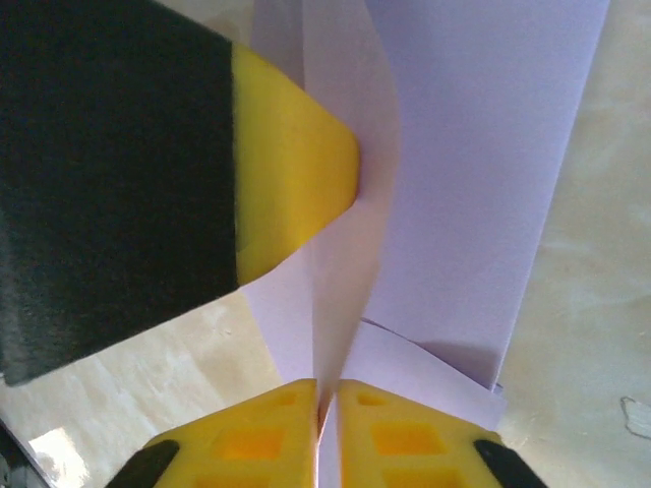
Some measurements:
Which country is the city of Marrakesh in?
Marrakesh is in Morocco.
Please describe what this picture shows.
Yellow gripper jaws hold an edge of folded light purple paper on a beige marbled surface, while a black object with a yellow tip reaches in from the left.
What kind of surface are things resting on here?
A beige marbled surface.
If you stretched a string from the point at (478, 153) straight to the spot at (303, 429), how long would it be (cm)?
7.1 cm.
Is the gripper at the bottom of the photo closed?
Yes, its jaws are together.
